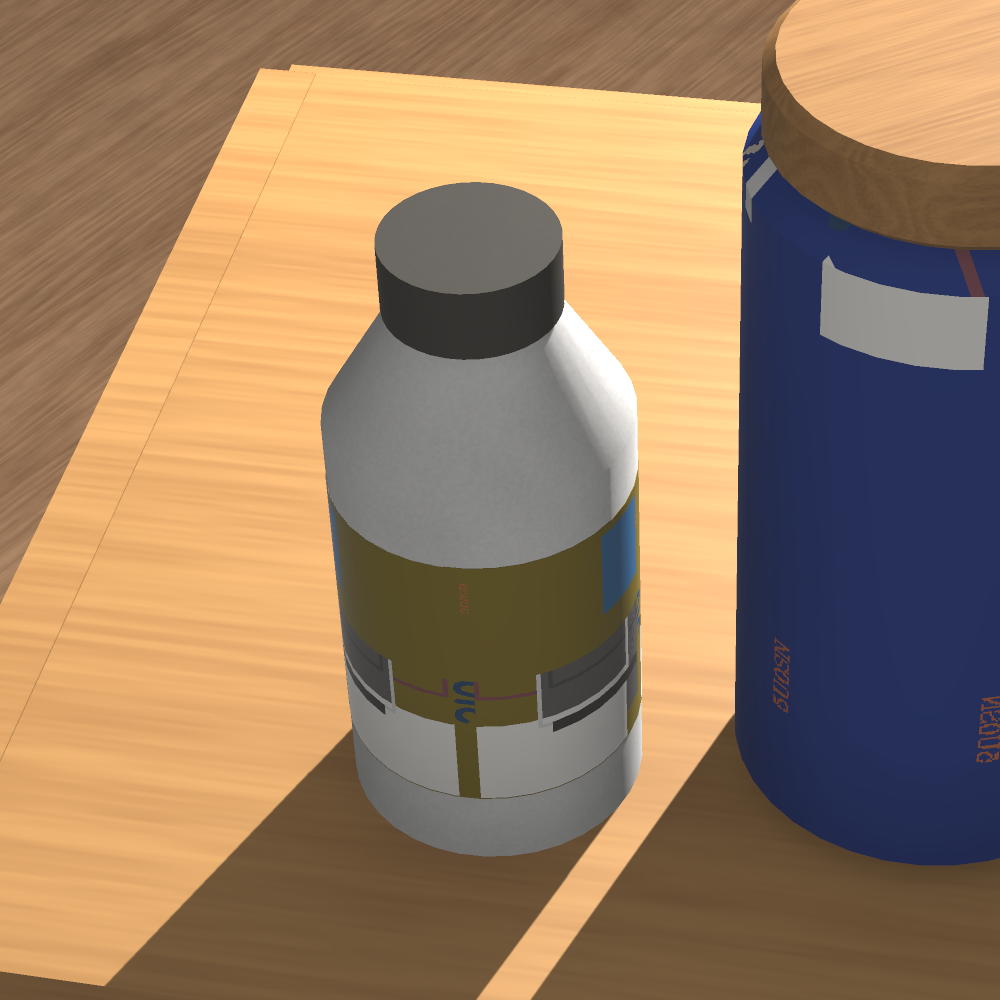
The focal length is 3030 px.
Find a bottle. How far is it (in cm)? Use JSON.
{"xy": [486, 534], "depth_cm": 48.8}
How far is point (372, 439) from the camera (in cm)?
49.0
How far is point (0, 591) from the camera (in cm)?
253.9
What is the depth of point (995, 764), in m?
0.509
